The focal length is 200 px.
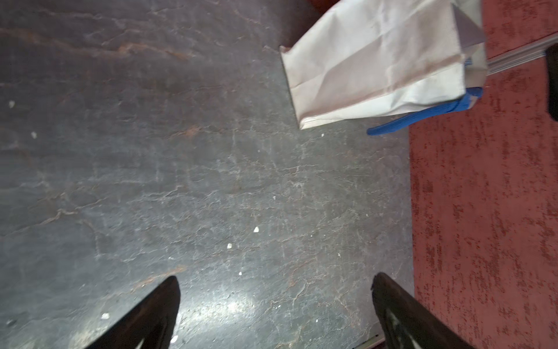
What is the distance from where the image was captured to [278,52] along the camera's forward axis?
374mm

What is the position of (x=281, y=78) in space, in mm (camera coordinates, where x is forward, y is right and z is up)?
(372, 8, 167)

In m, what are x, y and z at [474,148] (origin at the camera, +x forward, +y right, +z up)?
(0.605, 0.613, 0.072)

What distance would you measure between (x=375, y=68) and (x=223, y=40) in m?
0.234

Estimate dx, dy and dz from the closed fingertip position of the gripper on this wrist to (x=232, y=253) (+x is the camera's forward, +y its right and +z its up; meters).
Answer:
(0.192, -0.066, -0.059)

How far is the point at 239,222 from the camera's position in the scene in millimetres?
298

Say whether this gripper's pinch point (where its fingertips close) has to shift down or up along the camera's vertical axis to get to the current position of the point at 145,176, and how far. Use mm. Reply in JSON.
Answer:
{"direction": "up", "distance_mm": 46}

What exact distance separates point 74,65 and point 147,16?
0.104 m

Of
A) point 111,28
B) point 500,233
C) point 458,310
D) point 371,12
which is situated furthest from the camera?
point 458,310

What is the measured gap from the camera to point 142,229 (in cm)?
22.7

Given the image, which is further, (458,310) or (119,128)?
(458,310)

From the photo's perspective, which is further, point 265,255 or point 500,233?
point 500,233

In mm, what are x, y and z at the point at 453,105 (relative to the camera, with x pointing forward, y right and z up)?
(263, 238, 85)

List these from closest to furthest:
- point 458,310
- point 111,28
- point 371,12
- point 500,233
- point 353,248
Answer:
point 111,28
point 371,12
point 353,248
point 500,233
point 458,310

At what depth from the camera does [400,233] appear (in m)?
0.598

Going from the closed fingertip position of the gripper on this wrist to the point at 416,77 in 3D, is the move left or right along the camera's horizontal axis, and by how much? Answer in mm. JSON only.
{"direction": "right", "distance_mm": 172}

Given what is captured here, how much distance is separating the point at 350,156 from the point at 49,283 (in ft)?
1.692

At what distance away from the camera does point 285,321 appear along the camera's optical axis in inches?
12.97

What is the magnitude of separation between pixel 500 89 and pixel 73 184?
98.4 cm

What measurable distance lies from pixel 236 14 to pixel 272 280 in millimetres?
418

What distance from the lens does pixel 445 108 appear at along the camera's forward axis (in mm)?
270

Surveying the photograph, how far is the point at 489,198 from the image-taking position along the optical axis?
22.17 inches

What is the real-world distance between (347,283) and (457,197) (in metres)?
0.484

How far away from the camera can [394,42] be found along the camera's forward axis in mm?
255

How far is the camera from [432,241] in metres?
0.654

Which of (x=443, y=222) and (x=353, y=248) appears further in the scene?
(x=443, y=222)

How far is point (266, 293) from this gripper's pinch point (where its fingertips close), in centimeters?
25.5
